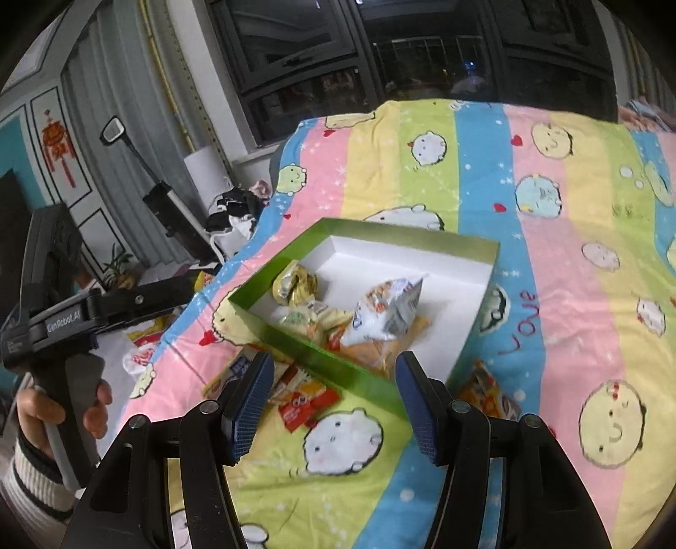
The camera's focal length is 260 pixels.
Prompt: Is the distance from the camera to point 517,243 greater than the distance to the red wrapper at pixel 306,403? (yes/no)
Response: Yes

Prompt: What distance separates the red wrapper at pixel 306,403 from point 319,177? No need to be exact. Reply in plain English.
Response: The Euclidean distance from the red wrapper at pixel 306,403 to point 319,177 measures 492 mm.

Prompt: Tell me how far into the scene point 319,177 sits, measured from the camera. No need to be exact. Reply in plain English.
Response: Judging by eye, point 319,177 is 559 mm from the camera.

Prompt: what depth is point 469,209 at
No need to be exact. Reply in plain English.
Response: The z-distance from the camera to point 469,209 is 434 mm.

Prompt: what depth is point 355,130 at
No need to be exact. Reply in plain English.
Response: In this image, the depth of point 355,130 is roughly 511 mm.

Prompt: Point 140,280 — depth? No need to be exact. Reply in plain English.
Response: Relative to the camera, point 140,280 sits at a depth of 1799 mm.

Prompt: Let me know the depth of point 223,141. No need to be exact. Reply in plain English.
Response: Looking through the camera, point 223,141 is about 1107 mm away.

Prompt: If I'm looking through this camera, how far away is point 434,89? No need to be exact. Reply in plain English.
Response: In this image, the depth of point 434,89 is roughly 834 mm.

